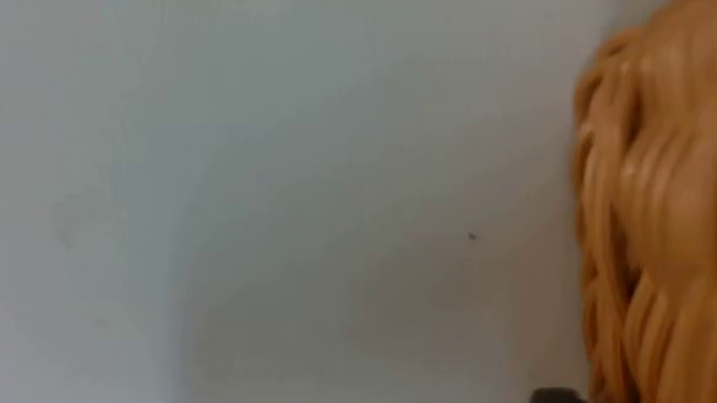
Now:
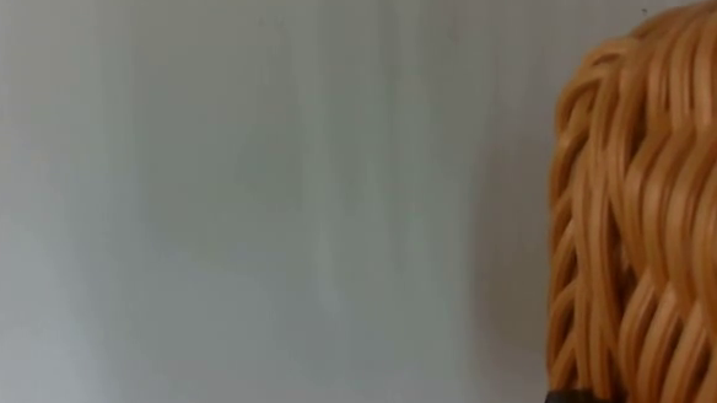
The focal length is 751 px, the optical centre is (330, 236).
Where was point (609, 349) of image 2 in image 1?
moved
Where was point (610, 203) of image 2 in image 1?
moved
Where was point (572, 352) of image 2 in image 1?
moved
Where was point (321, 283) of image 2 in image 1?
out of view
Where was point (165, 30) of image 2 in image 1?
out of view
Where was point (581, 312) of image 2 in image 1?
moved
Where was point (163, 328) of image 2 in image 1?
out of view
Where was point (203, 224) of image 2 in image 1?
out of view
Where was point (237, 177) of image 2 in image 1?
out of view
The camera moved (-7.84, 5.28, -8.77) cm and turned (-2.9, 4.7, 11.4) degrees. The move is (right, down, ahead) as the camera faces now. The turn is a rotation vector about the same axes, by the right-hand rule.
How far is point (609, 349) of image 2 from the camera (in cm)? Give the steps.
In image 1: it moved, so can't triangulate
Estimated depth ≈ 12.6 cm
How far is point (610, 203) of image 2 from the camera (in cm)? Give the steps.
In image 1: it moved, so can't triangulate
Estimated depth ≈ 12.2 cm
